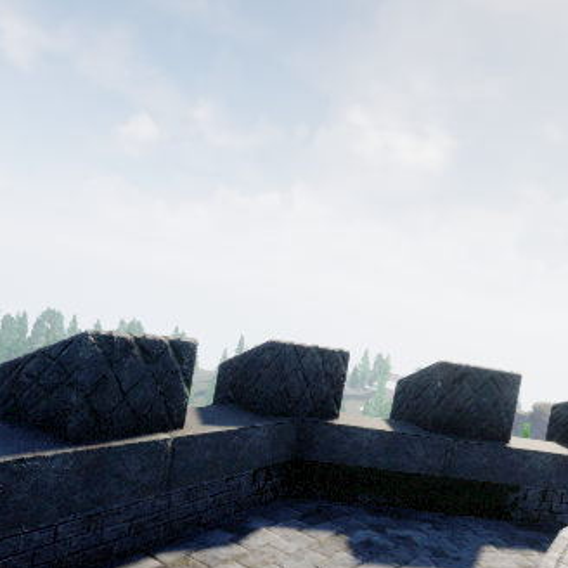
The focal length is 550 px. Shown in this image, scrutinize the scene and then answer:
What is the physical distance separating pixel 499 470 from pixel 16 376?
6.37 m

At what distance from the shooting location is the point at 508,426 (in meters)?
8.02

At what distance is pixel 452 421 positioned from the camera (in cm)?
786

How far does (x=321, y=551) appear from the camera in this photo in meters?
5.58

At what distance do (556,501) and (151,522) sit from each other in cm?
600

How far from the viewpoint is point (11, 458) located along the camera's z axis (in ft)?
12.6

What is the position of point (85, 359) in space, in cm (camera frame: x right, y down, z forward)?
(-161, 65, 450)

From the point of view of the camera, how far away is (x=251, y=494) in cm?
640

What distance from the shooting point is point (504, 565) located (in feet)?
19.7

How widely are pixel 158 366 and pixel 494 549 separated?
4621 millimetres

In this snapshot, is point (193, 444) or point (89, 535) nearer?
point (89, 535)

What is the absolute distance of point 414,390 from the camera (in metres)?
8.44

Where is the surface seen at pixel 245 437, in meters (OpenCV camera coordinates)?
(-0.43, 1.77, 6.11)

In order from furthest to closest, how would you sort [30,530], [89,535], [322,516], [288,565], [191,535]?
[322,516]
[191,535]
[288,565]
[89,535]
[30,530]

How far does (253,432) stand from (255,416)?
0.55m

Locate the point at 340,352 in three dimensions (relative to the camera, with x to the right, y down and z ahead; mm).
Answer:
(779, 1004, 7544)

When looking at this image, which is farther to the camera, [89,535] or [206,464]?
[206,464]

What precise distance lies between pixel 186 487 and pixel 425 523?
11.1 ft

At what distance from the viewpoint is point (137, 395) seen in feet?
16.3

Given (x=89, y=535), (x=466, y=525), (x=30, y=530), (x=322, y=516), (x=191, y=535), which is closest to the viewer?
(x=30, y=530)

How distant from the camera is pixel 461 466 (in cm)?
754

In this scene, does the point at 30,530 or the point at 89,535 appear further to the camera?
the point at 89,535

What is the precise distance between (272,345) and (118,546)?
2.99m
